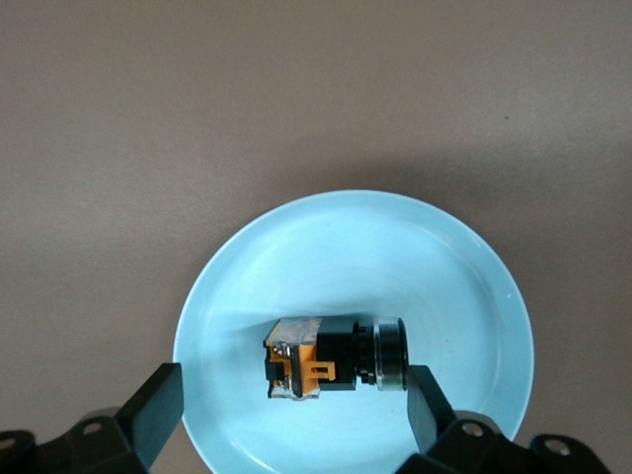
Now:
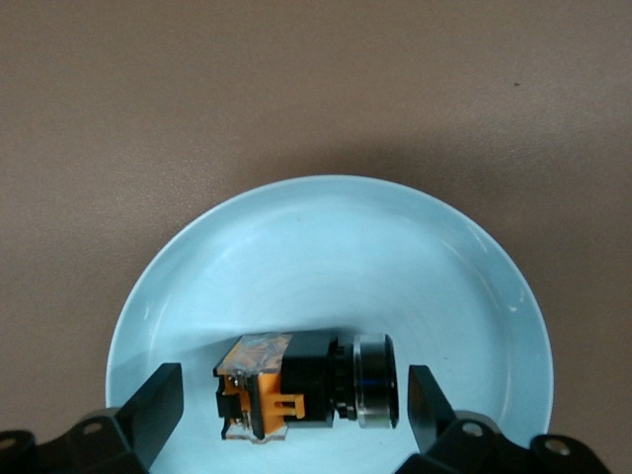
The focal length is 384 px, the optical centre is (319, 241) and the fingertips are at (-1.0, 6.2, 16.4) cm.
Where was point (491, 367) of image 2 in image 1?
[484, 351]
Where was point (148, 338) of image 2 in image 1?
[205, 320]
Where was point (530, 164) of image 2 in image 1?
[518, 182]
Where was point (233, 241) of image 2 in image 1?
[274, 241]
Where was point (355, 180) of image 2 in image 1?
[375, 194]
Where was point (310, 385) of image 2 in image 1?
[340, 354]
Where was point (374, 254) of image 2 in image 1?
[389, 254]
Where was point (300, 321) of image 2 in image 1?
[327, 307]
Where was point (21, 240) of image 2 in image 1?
[103, 238]
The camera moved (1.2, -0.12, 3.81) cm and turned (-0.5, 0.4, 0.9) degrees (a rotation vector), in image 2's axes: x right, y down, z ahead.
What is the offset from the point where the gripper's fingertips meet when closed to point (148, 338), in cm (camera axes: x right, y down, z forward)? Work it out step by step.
Same point in image 1: (205, 320)
Lens distortion: small
Without the rotation = (205, 320) rotated by (0.5, -0.4, -0.9) degrees = (204, 318)
Shift in x = 204 - 148 = 56 px
Pixels from centre = 204 - 319 = -115 px
Depth = (focal length * move right - pixels from centre * move ahead) / shift = (384 * 1.2 - (-115) * 3.81) / 56 = (460.8 - (-438.15)) / 56 = 898.95 / 56 = 16.1 cm
Right of the camera = (x - centre x) * depth / focal length = (148 - 319) * 16.1 / 384 = -7.2 cm
Down from the camera = (y - centre y) * depth / focal length = (338 - 241) * 16.1 / 384 = 4.1 cm
Offset = (right, down, depth) - fingertips = (-7.2, 4.1, 16.1) - (-1.0, 6.2, 16.4) = (-6.2, -2.1, -0.3) cm
Is that point where the fingertips would close? no
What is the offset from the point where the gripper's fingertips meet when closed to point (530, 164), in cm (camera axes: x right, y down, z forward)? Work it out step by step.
Same point in image 1: (518, 182)
Lens distortion: small
Without the rotation = (518, 182) rotated by (0.5, -0.4, -0.9) degrees = (514, 176)
Shift in x = 514 - 530 = -16 px
Pixels from centre = 514 - 319 = 195 px
Depth = (focal length * move right - pixels from centre * move ahead) / shift = (384 * 1.2 - 195 * 3.81) / (-16) = (460.8 - 742.95) / (-16) = -282.15 / (-16) = 17.6 cm
Right of the camera = (x - centre x) * depth / focal length = (530 - 319) * 17.6 / 384 = 9.7 cm
Down from the camera = (y - centre y) * depth / focal length = (164 - 241) * 17.6 / 384 = -3.5 cm
Offset = (right, down, depth) - fingertips = (9.7, -3.5, 17.6) - (-1.0, 6.2, 16.4) = (10.7, -9.7, 1.2) cm
Is that point where the fingertips would close? no
